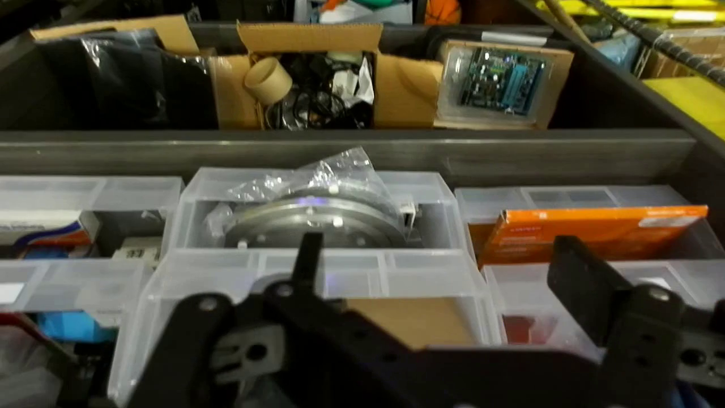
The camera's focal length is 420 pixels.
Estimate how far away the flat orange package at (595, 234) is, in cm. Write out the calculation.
Real span: about 22.7 cm
Edge pixels: (488, 238), (685, 231)
Apparent span = sqrt((685 - 488)^2 + (238 - 231)^2) = 197 px
Depth = focal length * real span / apparent span = 420 * 22.7 / 197 = 48.4 cm
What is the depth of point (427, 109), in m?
0.706
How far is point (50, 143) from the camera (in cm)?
43.9
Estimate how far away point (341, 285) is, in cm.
34.0
